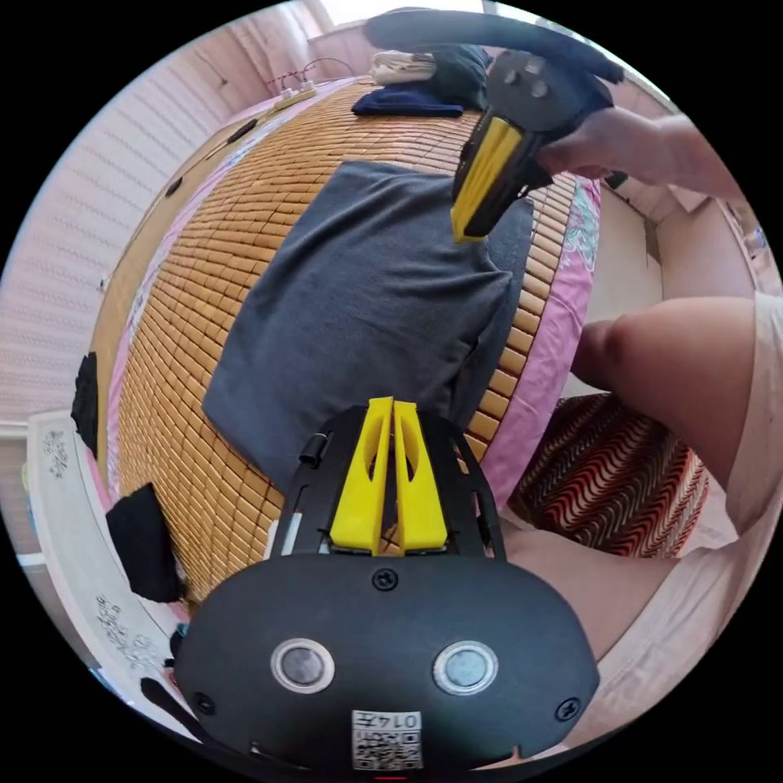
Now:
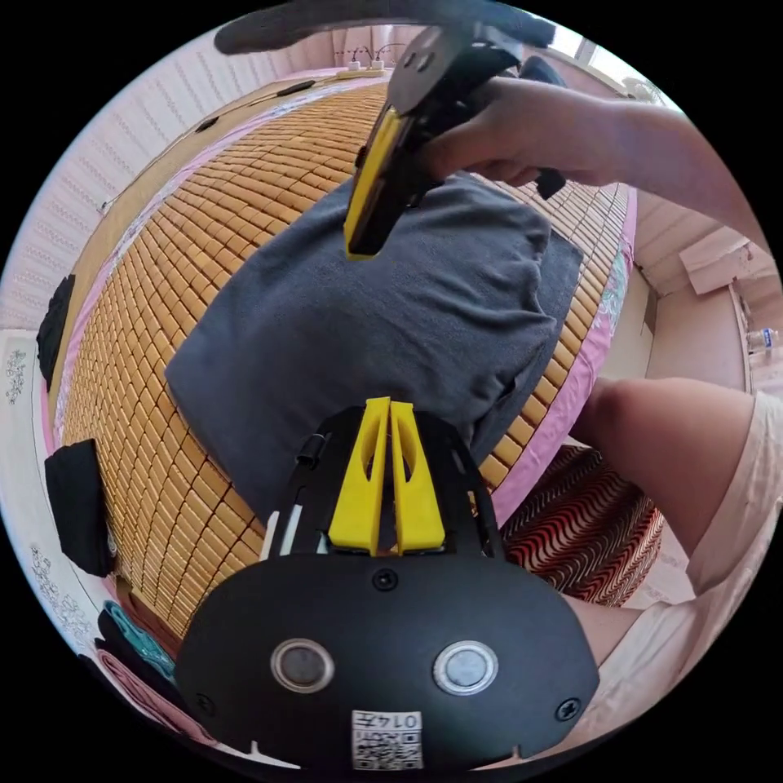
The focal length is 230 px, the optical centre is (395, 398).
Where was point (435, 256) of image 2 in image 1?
[389, 252]
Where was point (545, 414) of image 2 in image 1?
[525, 362]
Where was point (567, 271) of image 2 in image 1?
[518, 223]
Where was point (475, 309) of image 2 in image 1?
[431, 284]
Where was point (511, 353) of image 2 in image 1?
[472, 314]
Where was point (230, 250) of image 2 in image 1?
[229, 297]
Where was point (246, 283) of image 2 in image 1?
[247, 320]
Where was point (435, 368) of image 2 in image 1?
[407, 346]
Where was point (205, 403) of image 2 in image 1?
[238, 422]
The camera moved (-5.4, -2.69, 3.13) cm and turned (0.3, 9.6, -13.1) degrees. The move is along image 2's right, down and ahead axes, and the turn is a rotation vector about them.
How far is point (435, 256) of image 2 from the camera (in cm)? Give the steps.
Match in image 1: (389, 252)
Lens distortion: too large to triangulate
Estimated depth ≈ 22.6 cm
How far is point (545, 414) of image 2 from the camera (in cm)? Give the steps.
Match in image 1: (525, 362)
Lens distortion: too large to triangulate
Estimated depth ≈ 21.9 cm
